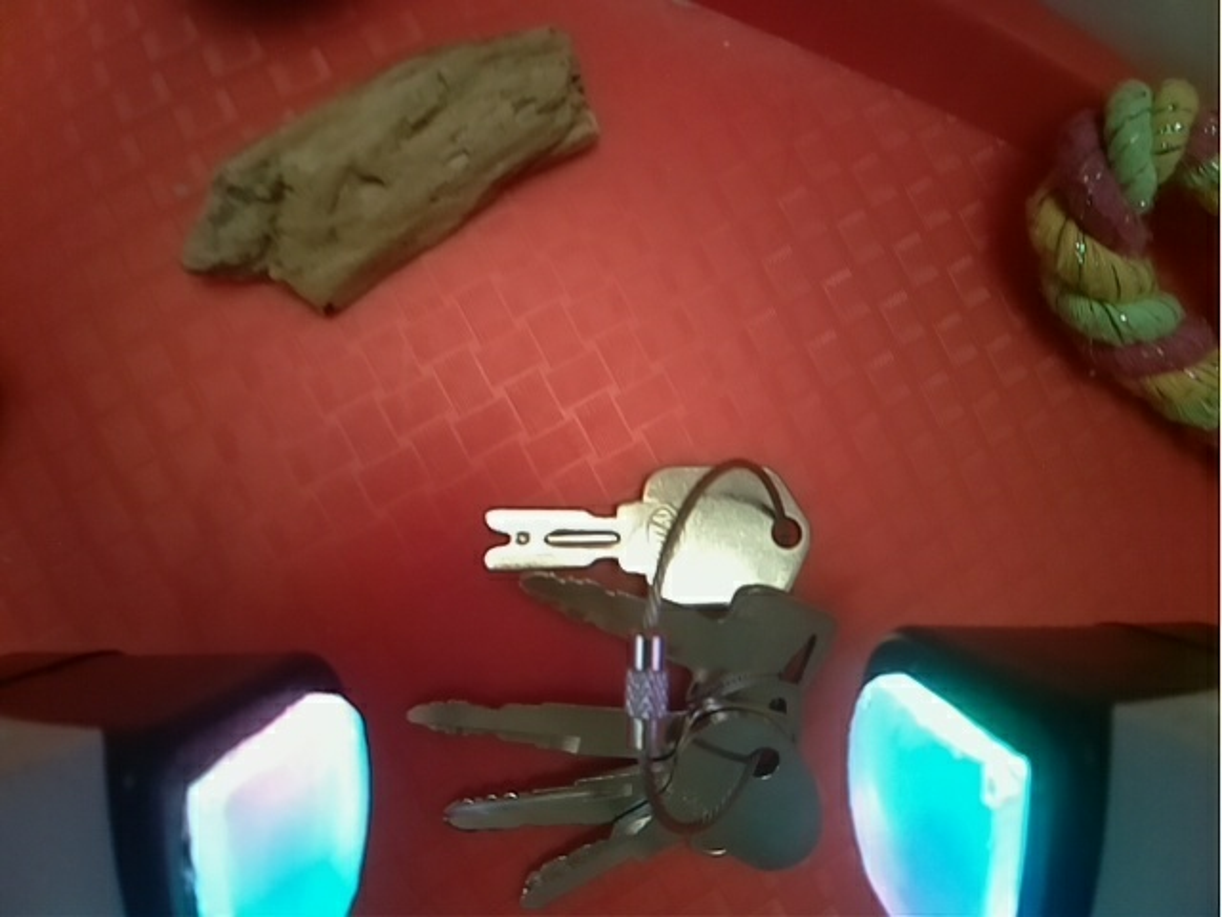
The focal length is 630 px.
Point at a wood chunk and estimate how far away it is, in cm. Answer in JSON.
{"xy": [337, 199], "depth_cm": 8.4}
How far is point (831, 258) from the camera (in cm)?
10.7
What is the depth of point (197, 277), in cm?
9.4
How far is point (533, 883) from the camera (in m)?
0.097
